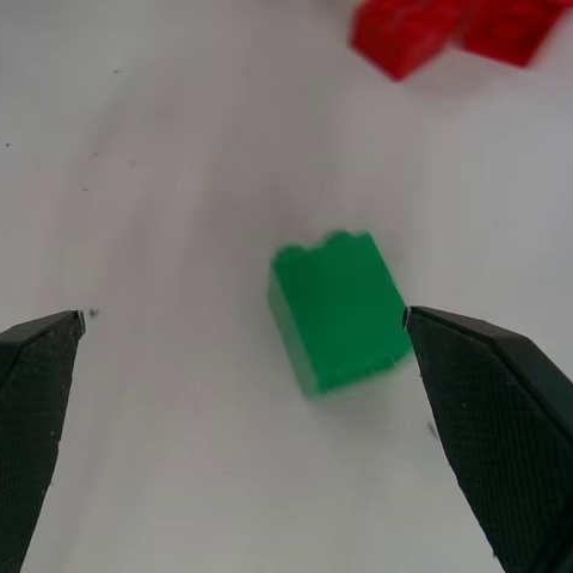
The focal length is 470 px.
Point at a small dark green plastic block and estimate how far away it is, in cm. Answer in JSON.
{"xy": [336, 303], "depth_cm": 14.2}
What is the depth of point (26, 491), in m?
0.072
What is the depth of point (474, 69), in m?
0.209
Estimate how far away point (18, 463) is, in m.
0.070
